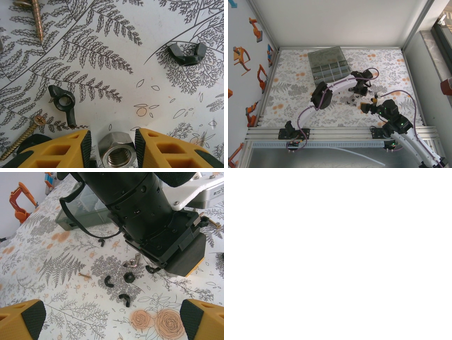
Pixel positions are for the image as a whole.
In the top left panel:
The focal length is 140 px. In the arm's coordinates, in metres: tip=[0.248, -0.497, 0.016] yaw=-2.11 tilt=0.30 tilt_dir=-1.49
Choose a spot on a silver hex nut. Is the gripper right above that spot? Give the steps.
Silver hex nut: at (116, 154)
Going straight down, the gripper lands at: (113, 135)
Gap right in the image ≈ 0.001 m
Gap up in the image ≈ -0.016 m
Image right, in the arm's axes = (cos(yaw), sin(yaw)) = (cos(-2.11), sin(-2.11)) = (-0.513, -0.858)
Image up, in the arm's axes = (-sin(yaw), cos(yaw)) = (0.858, -0.513)
Move = gap right × image right + gap up × image up = 0.001 × (-0.513, -0.858) + (-0.016) × (0.858, -0.513) = (-0.014, 0.007) m
Goal = tip + move = (0.248, -0.497) + (-0.014, 0.007) = (0.234, -0.490) m
Distance to move = √((-0.014)² + 0.007²) = 0.016 m
Lined up (within 0.02 m)? 0.016 < 0.02, so yes
